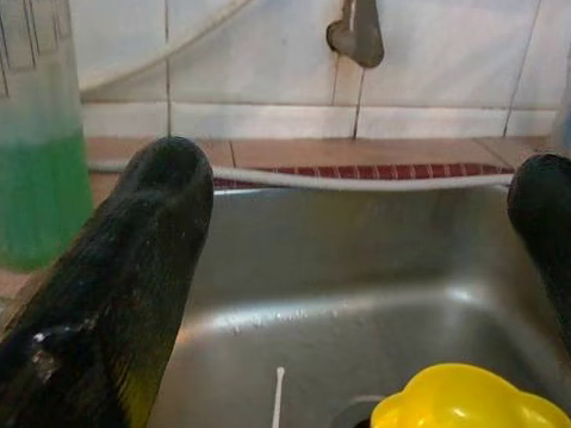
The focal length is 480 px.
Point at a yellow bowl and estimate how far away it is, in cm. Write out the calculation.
Location: (471, 416)
Edges: (383, 399), (547, 399)
Size in the image = 547 − 383 = 164 px
Physical size ≈ 12.9 cm
Distance from the camera = focal length × physical size ÷ size in the image = 480 × 12.9 ÷ 164 = 37.8 cm
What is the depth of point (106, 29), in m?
0.41
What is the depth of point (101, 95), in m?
0.43
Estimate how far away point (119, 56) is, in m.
0.42
